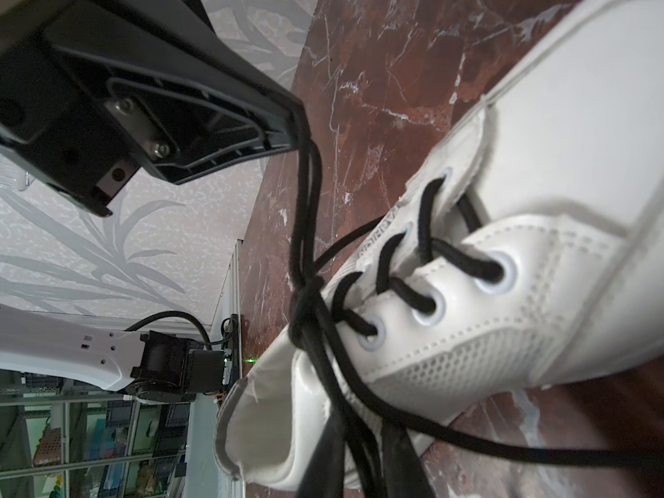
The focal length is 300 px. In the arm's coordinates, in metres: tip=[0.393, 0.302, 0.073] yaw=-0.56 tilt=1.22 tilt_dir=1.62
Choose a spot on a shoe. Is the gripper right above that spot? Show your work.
Shoe: pixel (621, 162)
Spot straight below the gripper: (481, 415)
Gap right in the picture ≈ 0.079 m
Gap up in the picture ≈ 0.046 m
Picture right, in the arm's axes = (cos(yaw), sin(yaw)) = (cos(-0.56), sin(-0.56)) = (0.847, -0.531)
Picture up, in the arm's axes = (-sin(yaw), cos(yaw)) = (0.531, 0.847)
Move = gap right × picture right + gap up × picture up = 0.079 × (0.847, -0.531) + 0.046 × (0.531, 0.847) = (0.091, -0.003) m
New position = tip + move = (0.393, 0.302) + (0.091, -0.003) = (0.484, 0.299) m
Distance to move = √(0.091² + (-0.003)²) = 0.091 m
Lined up (within 0.02 m)? 0.091 ≥ 0.02, so no
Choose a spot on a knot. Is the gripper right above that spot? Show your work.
Knot: pixel (304, 296)
Spot straight below the gripper: (481, 415)
Gap right in the picture ≈ 0.007 m (measured in the arm's xy plane; from this camera angle, the point appears left of the landing spot)
Gap up in the picture ≈ 0.035 m
Picture right, in the arm's axes = (cos(yaw), sin(yaw)) = (cos(-0.56), sin(-0.56)) = (0.847, -0.531)
Picture up, in the arm's axes = (-sin(yaw), cos(yaw)) = (0.531, 0.847)
Move = gap right × picture right + gap up × picture up = 0.007 × (0.847, -0.531) + 0.035 × (0.531, 0.847) = (0.025, 0.026) m
New position = tip + move = (0.393, 0.302) + (0.025, 0.026) = (0.418, 0.328) m
Distance to move = √(0.025² + 0.026²) = 0.036 m
Lined up (within 0.02 m)? 0.036 ≥ 0.02, so no
